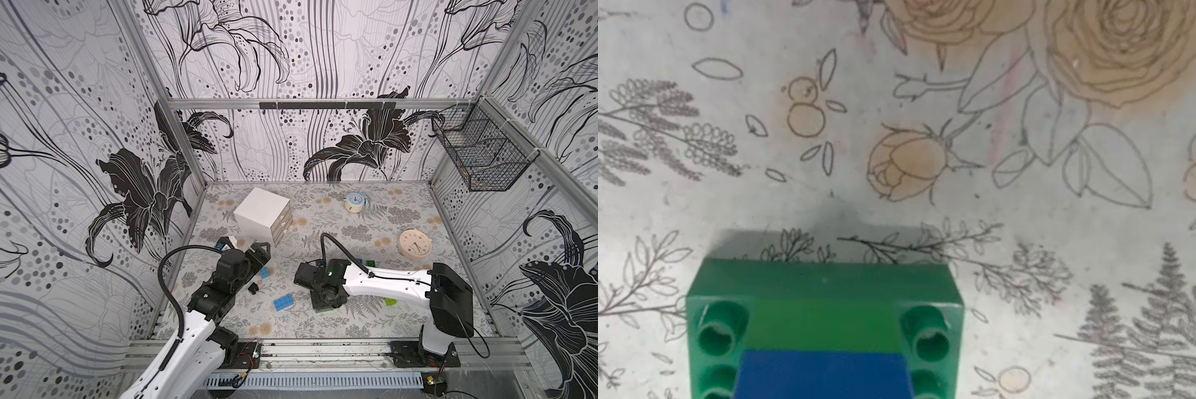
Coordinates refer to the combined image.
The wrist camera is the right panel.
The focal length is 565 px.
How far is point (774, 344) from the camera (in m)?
0.105
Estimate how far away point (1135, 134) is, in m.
0.133
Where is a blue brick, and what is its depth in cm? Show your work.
Position in the image: (820, 390)
Opposite edges: (735, 386), (913, 390)
Span in pixels = sqrt((913 - 735)^2 + (390 - 386)^2) = 178 px
Physical span: about 3.0 cm
Depth = focal length * physical span / span in pixels = 565 * 3.0 / 178 = 9.5 cm
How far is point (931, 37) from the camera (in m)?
0.127
